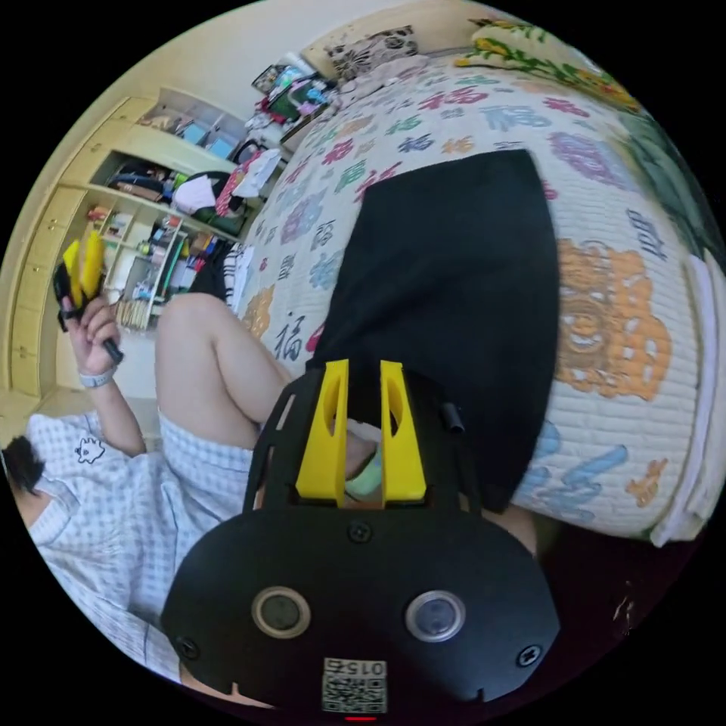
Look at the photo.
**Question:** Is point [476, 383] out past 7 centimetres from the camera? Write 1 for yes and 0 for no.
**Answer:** 1

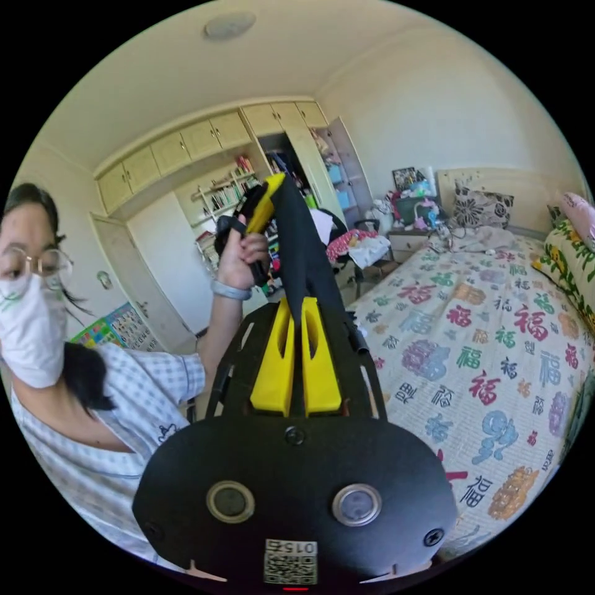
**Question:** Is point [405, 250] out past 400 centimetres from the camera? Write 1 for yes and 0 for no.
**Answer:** 0

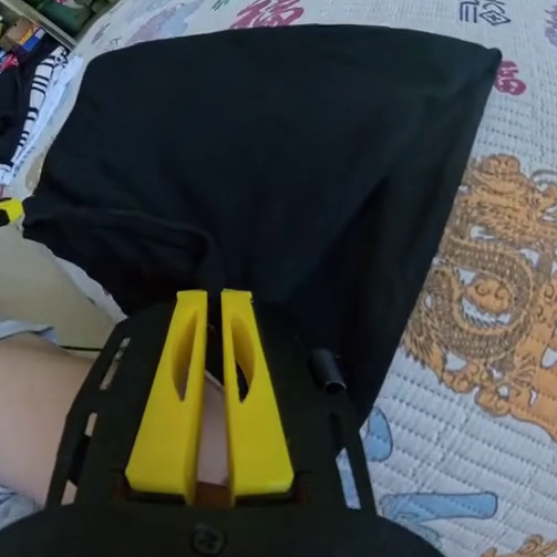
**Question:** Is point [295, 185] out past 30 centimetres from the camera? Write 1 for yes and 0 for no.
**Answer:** 0

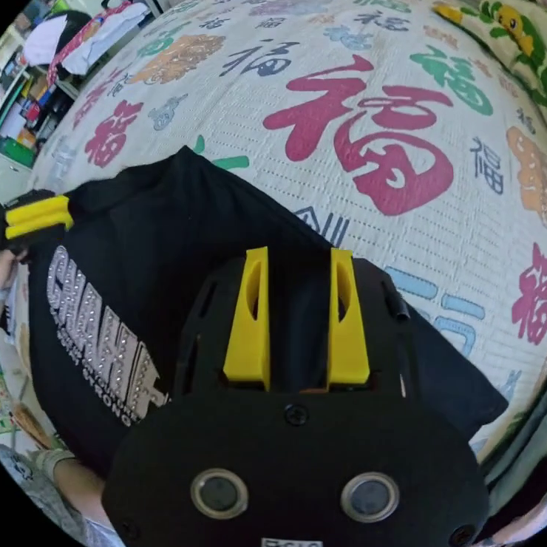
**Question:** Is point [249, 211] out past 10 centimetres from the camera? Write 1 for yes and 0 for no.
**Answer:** 1

